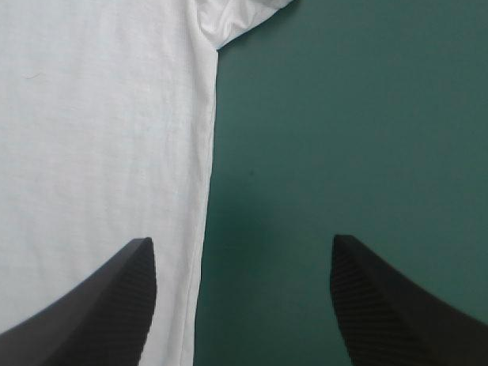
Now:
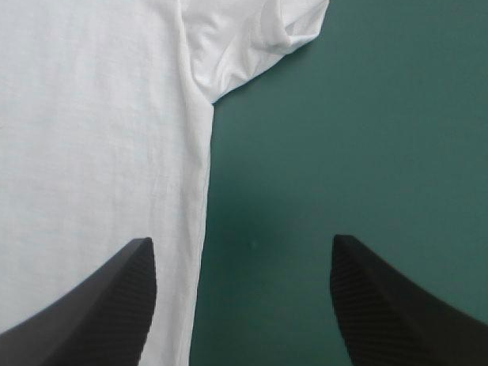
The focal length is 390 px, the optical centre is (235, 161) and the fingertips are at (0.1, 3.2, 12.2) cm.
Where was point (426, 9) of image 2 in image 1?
out of view
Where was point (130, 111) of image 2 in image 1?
[146, 58]
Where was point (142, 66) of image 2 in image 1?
[156, 21]
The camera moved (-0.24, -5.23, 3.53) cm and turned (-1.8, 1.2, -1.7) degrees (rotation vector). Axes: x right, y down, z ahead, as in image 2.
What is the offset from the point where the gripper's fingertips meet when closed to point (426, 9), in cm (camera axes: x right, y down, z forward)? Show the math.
Same point in image 1: out of view, so can't triangulate
Depth ≈ 25.3 cm
Right of the camera = (x − centre x) × depth ÷ focal length = (426 − 235) × 25.3 ÷ 390 = 12.4 cm
Down from the camera = (y − centre y) × depth ÷ focal length = (9 − 161) × 25.3 ÷ 390 = -9.9 cm
Offset = (right, down, depth) − fingertips = (12.4, -9.9, 25.3) − (0.1, 3.2, 12.2) = (12.3, -13.1, 13.1) cm
If I closed now, would that point be between the fingertips? no
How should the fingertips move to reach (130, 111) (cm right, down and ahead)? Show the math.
Same point in image 1: (146, 58)
Lens distortion: small
Without the rotation = (146, 58) rotated by (1.8, -1.2, 1.7) degrees = (140, 41)
Parallax in y = 41 − 111 = -70 px
Pixels from centre = 41 − 161 = -120 px
Depth = (focal length × move down − pixels from centre × move ahead) ÷ parallax = (390 × (-5.23) − (-120) × 3.53) ÷ (-70) = (-2039.7 − (-423.6)) ÷ (-70) = -1616.1 ÷ (-70) = 23.1 cm
Right of the camera = (x − centre x) × depth ÷ focal length = (130 − 235) × 23.1 ÷ 390 = -6.2 cm
Down from the camera = (y − centre y) × depth ÷ focal length = (111 − 161) × 23.1 ÷ 390 = -3.0 cm
Offset = (right, down, depth) − fingertips = (-6.2, -3.0, 23.1) − (0.1, 3.2, 12.2) = (-6.3, -6.2, 10.9) cm
If I closed now, would that point be between the fingertips? no
